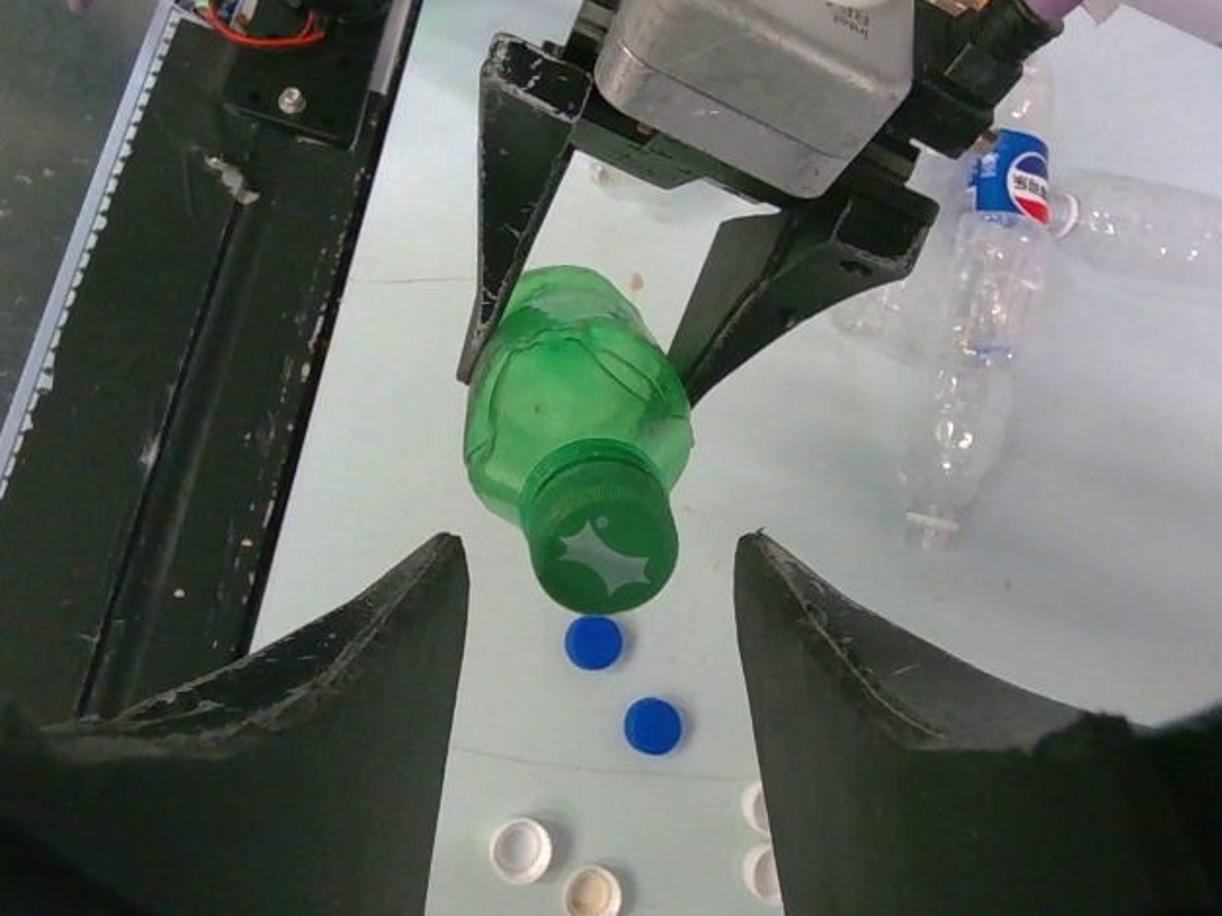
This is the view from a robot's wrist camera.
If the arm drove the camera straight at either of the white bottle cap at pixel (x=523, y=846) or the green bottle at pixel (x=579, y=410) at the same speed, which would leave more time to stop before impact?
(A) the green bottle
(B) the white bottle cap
B
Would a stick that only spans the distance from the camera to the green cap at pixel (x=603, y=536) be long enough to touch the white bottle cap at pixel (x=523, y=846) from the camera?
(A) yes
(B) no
B
